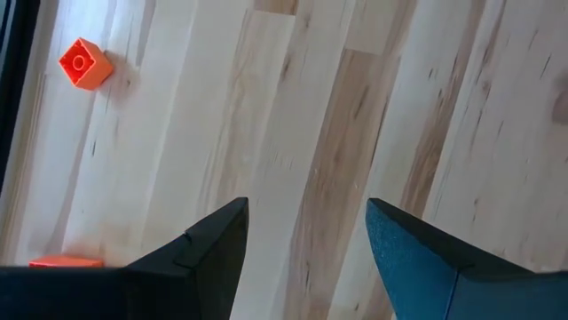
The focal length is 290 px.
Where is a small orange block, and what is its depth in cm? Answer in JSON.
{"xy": [85, 65], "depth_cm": 25.3}
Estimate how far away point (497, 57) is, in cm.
18.8
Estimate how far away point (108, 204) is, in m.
0.27
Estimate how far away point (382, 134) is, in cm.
20.7
